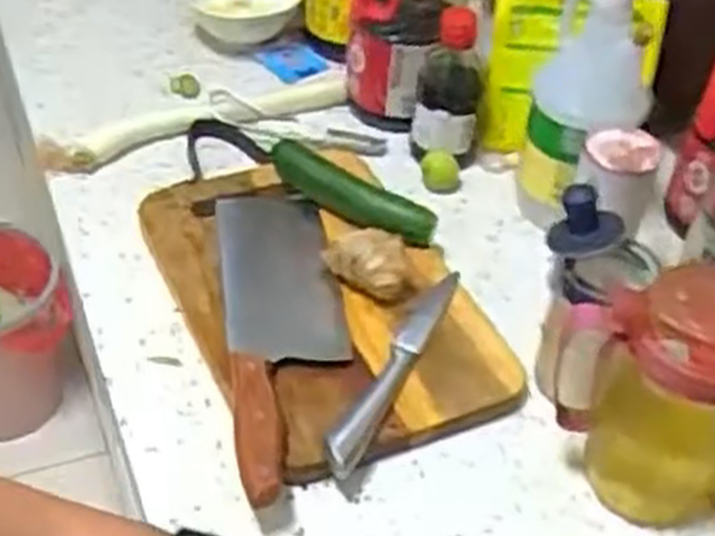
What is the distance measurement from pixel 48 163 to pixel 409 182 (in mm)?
322

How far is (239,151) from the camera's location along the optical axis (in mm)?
902

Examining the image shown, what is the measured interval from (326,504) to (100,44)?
576mm

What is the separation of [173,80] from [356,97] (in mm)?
183

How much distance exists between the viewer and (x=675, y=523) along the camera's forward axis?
68.0 centimetres

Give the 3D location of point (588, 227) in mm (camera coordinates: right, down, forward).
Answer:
(148, -26, 682)

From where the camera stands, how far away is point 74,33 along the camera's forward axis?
104.2 centimetres

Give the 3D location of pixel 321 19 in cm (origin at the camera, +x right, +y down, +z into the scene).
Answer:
(-3.5, -24.1, 101.0)

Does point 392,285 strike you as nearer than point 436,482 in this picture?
No

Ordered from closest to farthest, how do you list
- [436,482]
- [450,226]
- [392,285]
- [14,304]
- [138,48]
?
[436,482], [392,285], [450,226], [138,48], [14,304]

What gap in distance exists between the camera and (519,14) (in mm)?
894

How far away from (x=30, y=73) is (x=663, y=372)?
681mm

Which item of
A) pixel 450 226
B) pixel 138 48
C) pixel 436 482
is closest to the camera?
pixel 436 482

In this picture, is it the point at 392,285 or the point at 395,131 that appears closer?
the point at 392,285

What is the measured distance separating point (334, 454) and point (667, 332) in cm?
21.6

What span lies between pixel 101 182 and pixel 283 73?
0.827 ft

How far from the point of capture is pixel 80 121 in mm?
956

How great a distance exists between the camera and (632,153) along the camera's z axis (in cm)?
74.9

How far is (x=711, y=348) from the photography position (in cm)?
58.2

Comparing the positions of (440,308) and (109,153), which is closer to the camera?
(440,308)

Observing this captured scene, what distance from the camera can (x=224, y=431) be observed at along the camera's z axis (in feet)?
2.31

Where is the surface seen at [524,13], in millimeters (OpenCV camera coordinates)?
(140, -215, 892)

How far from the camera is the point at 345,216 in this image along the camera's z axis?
2.762ft
